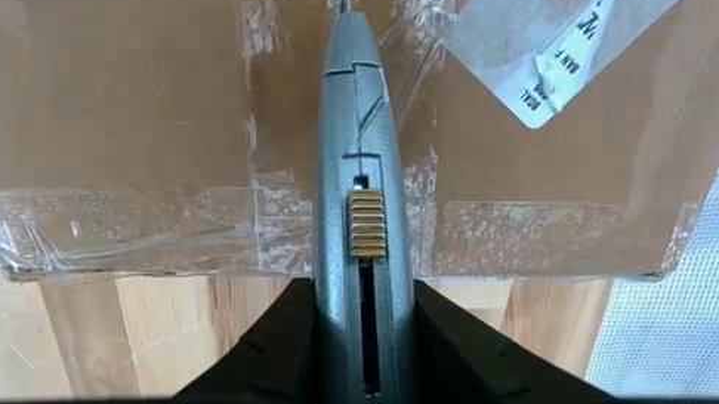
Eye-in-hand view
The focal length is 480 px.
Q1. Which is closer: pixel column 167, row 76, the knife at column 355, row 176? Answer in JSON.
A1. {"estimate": "knife at column 355, row 176"}

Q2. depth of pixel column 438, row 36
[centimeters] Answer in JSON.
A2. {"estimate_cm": 11.5}

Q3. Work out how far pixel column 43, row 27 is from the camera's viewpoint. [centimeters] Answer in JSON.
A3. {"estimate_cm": 10.7}

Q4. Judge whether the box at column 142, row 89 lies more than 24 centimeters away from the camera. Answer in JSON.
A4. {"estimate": false}

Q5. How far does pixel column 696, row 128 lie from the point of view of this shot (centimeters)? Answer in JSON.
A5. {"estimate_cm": 12.9}

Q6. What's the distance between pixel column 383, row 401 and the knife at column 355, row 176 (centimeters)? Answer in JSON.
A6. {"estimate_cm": 4.0}

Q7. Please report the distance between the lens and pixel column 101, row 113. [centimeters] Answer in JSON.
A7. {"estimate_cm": 11.8}

